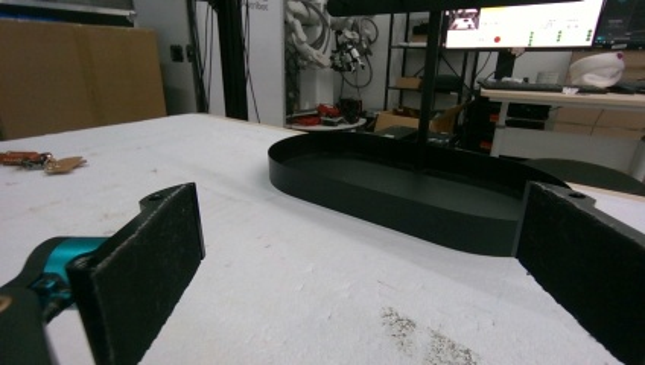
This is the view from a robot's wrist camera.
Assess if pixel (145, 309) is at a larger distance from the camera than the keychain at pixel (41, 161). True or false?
false

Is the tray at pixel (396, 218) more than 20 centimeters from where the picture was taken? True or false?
true

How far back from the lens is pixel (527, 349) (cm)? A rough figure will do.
16 centimeters

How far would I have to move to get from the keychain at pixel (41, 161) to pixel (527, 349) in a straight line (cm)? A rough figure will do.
51 centimeters

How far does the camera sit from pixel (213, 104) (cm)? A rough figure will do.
198 centimeters

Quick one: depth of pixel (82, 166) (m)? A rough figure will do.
0.40 meters

